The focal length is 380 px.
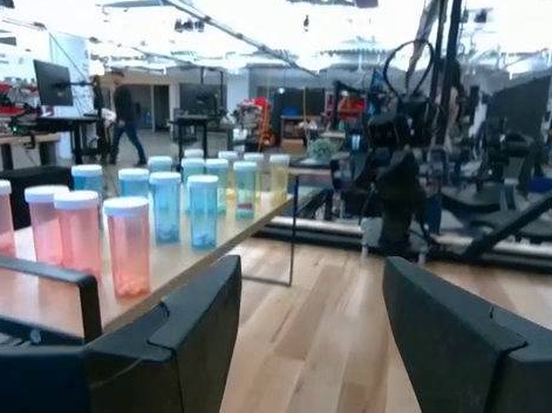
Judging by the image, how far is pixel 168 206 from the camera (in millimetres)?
338

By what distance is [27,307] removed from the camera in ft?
0.77

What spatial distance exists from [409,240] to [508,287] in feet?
0.61

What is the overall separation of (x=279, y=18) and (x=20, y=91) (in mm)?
2898

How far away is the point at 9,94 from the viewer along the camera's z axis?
12.039 ft

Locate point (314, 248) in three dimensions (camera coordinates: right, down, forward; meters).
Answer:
(0.078, 0.084, 0.759)

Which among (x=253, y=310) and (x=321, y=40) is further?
(x=321, y=40)

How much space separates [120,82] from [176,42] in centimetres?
85.1

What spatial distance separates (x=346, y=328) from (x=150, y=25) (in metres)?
5.08

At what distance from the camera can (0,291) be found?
25.0cm

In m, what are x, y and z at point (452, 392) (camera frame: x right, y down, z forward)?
(0.034, 0.036, 0.071)

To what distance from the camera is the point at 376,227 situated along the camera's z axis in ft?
2.70

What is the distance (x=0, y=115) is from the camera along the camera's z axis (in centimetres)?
337.5

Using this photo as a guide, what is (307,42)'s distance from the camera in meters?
4.60

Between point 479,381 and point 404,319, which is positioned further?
point 404,319

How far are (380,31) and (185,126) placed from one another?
8.522 ft

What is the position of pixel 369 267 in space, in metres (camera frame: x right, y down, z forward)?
(0.169, 0.109, 0.678)

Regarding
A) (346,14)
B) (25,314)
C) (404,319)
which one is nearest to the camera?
(404,319)

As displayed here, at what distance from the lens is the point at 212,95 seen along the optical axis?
4.71m

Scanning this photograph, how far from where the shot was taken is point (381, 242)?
2.416ft

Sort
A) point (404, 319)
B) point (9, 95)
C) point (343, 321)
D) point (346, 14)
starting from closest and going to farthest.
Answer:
point (404, 319), point (343, 321), point (9, 95), point (346, 14)

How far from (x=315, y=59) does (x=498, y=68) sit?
6.749ft
